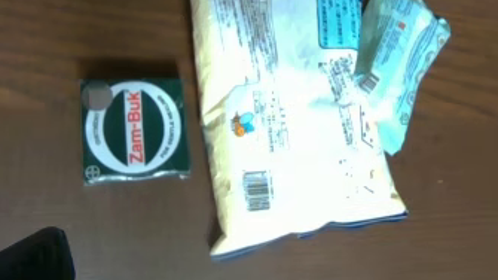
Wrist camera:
<question>Do we move right or left to line up with the small green square Zam-Buk tin located at <134, 109>?</question>
<answer>left</answer>
<question>fingertips to the snack bag located at <302, 180>, forward component along the gripper's pointing direction only? Report lengths in mm.</question>
<answer>177</answer>
<question>How far forward of the tool tip is the small green square Zam-Buk tin located at <134, 109>, along the tool axis? Report lengths in mm.</question>
<answer>187</answer>
